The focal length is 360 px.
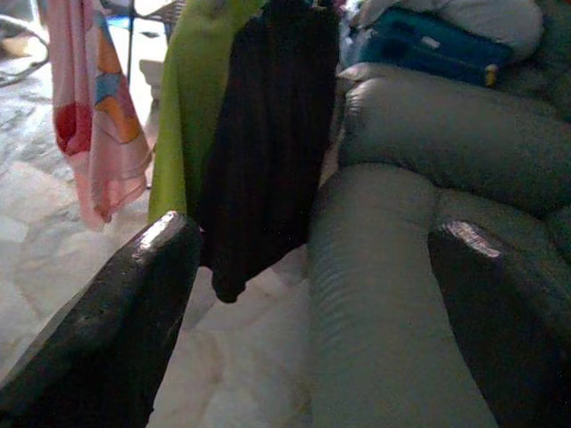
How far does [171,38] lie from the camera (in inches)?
20.86

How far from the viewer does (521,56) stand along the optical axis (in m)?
1.03

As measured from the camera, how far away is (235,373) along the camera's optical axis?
82.0cm

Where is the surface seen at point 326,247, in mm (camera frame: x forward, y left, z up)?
(594, -69, -61)

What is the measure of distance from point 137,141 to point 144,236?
56.9cm

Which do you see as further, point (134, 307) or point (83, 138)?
point (83, 138)

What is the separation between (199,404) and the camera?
2.499ft

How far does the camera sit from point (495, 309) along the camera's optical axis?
73 mm

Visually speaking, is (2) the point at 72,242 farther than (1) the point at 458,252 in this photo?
Yes

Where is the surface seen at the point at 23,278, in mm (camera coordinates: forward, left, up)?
(904, 657, -172)

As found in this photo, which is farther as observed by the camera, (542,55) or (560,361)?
(542,55)

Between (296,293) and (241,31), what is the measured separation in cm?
71.1

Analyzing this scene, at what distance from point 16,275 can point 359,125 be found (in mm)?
912

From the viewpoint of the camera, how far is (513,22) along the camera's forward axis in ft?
3.18

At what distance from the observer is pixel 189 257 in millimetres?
92

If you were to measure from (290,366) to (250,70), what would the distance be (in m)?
0.67

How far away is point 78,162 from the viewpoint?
2.168ft

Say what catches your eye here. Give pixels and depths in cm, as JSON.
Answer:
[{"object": "hanging pink cloth", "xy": [93, 116], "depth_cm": 56.8}]
